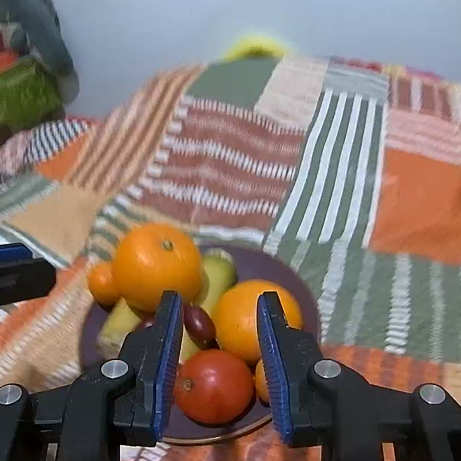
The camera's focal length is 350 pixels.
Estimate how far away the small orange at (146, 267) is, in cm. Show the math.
True span ≈ 6.4 cm
Edges: (113, 275), (200, 255)
Span in pixels = √((200 − 113)² + (275 − 255)²) = 89 px
Distance from the camera = focal length × true span ÷ span in pixels = 350 × 6.4 ÷ 89 = 25.2 cm
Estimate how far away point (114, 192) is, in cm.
44.8
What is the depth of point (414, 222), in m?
0.336
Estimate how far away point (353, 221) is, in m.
0.364
